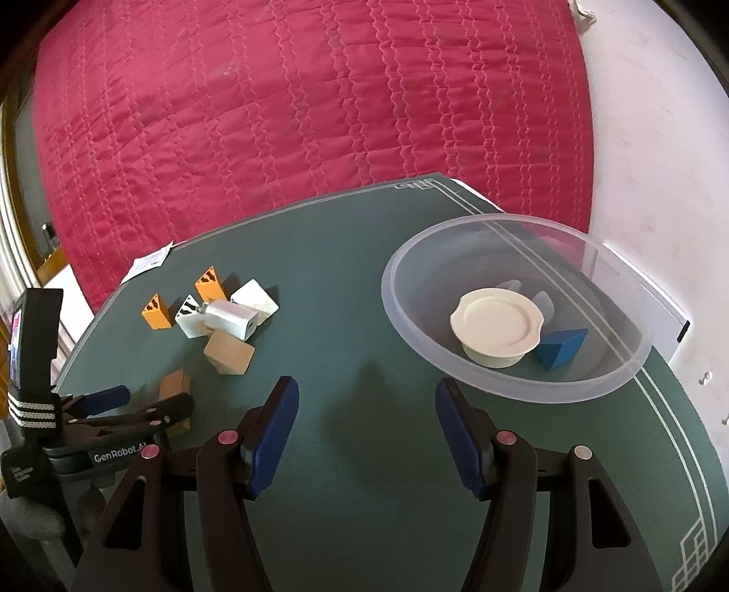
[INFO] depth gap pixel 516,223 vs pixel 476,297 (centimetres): 7.0
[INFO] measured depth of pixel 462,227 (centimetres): 27.0
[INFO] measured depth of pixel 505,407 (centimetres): 14.9
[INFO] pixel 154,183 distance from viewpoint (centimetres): 49.0
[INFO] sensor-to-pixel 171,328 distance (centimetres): 28.3
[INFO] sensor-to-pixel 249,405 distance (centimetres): 18.4
